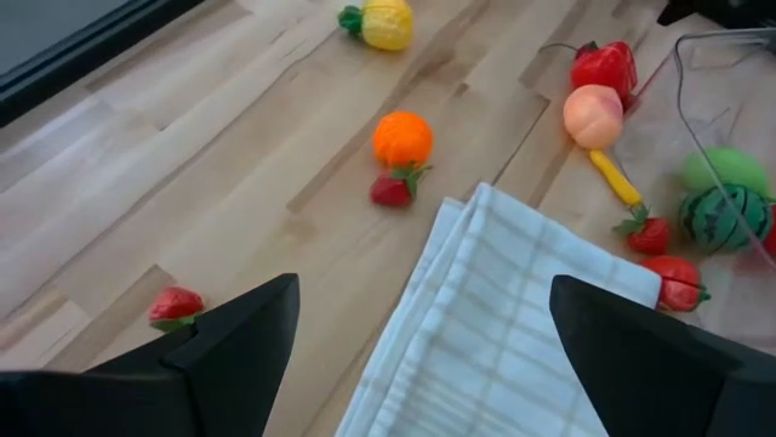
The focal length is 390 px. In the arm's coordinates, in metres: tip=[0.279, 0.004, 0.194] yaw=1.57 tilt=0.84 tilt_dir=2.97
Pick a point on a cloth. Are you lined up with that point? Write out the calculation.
Cloth: pixel (469, 375)
Where the gripper would land if it went straight down: (356, 374)
Error right in the image: about 0.075 m
Error up in the image: about -0.003 m
Image right, in the arm's axes = (cos(yaw), sin(yaw)) = (cos(1.57), sin(1.57)) = (0.001, 1.000)
Image up, in the arm's axes = (-sin(yaw), cos(yaw)) = (-1.000, 0.001)
Move = error right * image right + error up * image up = 0.075 * (0.001, 1.000) + (-0.003) * (-1.000, 0.001) = (0.003, 0.075) m
Target = tip + move = (0.279, 0.004) + (0.003, 0.075) = (0.282, 0.079) m
Distance to move = sqrt(0.003^2 + 0.075^2) = 0.075 m
Lined up (within 0.02 m)? 0.075 >= 0.02, so no
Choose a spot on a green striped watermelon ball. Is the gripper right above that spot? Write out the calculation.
Green striped watermelon ball: pixel (715, 231)
Where the gripper would land if it went straight down: (356, 374)
Error right in the image: about 0.296 m
Error up in the image: about 0.111 m
Image right, in the arm's axes = (cos(yaw), sin(yaw)) = (cos(1.57), sin(1.57)) = (0.001, 1.000)
Image up, in the arm's axes = (-sin(yaw), cos(yaw)) = (-1.000, 0.001)
Move = error right * image right + error up * image up = 0.296 * (0.001, 1.000) + 0.111 * (-1.000, 0.001) = (-0.111, 0.296) m
Target = tip + move = (0.279, 0.004) + (-0.111, 0.296) = (0.168, 0.300) m
Distance to move = sqrt((-0.111)^2 + 0.296^2) = 0.316 m
Lined up (within 0.02 m)? 0.316 >= 0.02, so no
